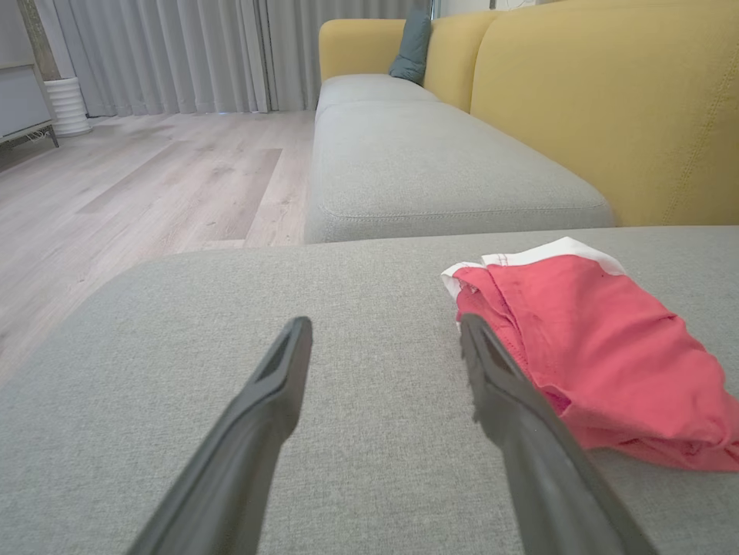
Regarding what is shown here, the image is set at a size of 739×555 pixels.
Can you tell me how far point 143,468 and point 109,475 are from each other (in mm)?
19

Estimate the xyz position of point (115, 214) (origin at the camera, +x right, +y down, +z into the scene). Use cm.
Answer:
(-100.6, -24.8, 151.4)

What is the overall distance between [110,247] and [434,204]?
1165mm

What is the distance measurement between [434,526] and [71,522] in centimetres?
19.3

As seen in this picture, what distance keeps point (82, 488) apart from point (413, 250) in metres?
0.352

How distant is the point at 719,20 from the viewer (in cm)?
52.0

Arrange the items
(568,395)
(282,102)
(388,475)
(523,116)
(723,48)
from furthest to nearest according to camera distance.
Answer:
(282,102) → (523,116) → (723,48) → (388,475) → (568,395)

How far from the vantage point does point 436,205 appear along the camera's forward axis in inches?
25.14

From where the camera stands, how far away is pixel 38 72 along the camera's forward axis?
2.341m

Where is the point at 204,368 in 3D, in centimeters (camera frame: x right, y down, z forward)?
(-12.3, 6.8, 28.1)

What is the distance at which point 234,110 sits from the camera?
3.498m

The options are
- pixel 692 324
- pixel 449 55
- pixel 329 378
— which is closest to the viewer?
pixel 329 378

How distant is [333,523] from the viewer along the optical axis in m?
0.187

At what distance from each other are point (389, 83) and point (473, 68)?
631mm

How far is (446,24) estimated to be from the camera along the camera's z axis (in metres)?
1.872

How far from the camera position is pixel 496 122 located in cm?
128.5

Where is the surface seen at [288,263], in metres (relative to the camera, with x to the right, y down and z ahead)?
(-0.090, -0.016, 0.425)

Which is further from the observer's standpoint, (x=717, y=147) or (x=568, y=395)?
(x=717, y=147)

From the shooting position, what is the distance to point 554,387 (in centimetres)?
18.0

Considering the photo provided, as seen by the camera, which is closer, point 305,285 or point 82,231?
point 305,285

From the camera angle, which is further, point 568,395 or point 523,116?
point 523,116

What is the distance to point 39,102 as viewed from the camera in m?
2.349

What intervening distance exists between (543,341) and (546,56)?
40.76 inches
